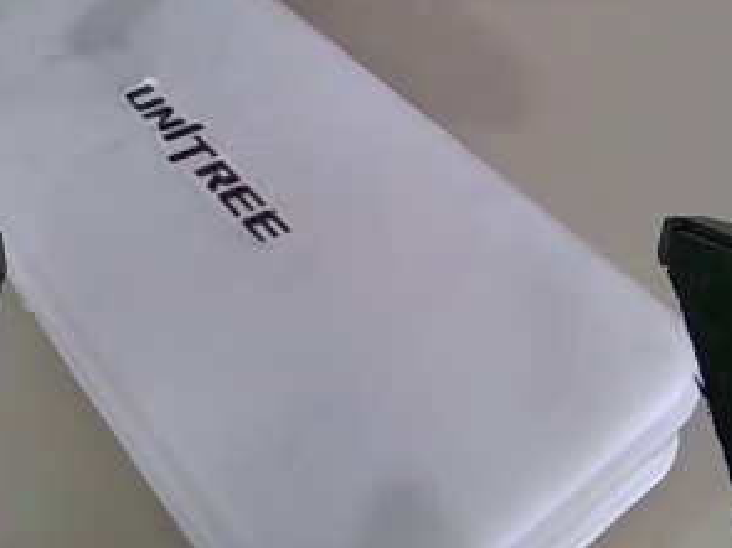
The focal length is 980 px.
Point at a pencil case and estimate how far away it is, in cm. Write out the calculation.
Location: (299, 323)
Endpoints: (93, 401), (458, 144)
Apparent size = sqrt((458 - 93)^2 + (401 - 144)^2) = 446 px
True size ≈ 9.2 cm
Depth = focal length * true size / apparent size = 980 * 9.2 / 446 = 20.2 cm
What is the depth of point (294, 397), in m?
0.175
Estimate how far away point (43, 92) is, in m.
0.242
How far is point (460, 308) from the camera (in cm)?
18.2
